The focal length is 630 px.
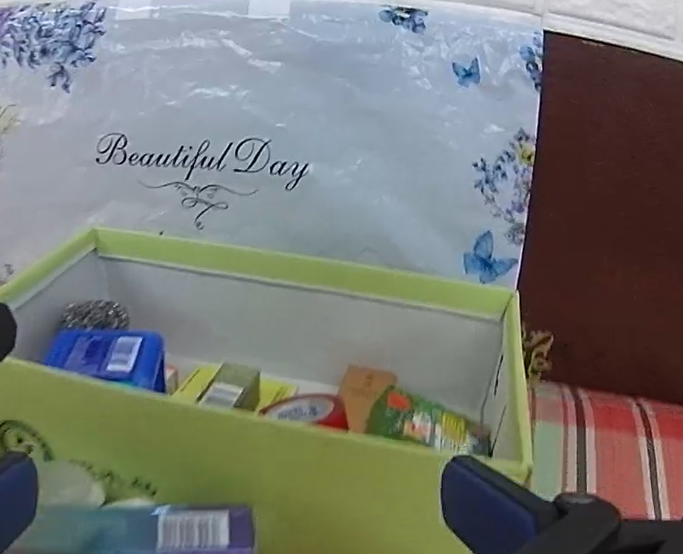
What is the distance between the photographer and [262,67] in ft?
1.377

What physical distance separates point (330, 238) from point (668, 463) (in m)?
0.279

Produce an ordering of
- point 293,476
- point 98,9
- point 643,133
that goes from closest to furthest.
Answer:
1. point 293,476
2. point 643,133
3. point 98,9

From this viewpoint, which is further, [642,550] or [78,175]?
[78,175]

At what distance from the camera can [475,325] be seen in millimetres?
370

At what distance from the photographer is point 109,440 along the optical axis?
0.848 feet

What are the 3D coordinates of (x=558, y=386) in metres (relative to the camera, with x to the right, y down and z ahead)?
(0.161, 0.077, 0.440)

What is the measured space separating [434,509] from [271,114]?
294mm

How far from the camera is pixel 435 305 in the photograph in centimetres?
37.1

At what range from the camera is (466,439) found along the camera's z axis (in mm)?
320

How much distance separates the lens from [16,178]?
19.23 inches

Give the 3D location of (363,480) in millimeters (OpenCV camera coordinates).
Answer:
(10, 78, 237)

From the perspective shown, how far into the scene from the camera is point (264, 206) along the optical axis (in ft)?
1.489

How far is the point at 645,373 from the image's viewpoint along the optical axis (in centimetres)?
43.1

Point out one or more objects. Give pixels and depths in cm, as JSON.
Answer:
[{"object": "teal tube-shaped pack", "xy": [142, 532], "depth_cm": 22.5}, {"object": "open green box", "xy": [236, 477], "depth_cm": 25.0}]

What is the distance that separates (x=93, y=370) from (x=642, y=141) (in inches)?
14.21

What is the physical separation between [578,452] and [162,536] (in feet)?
0.845

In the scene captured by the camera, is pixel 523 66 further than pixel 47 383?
Yes
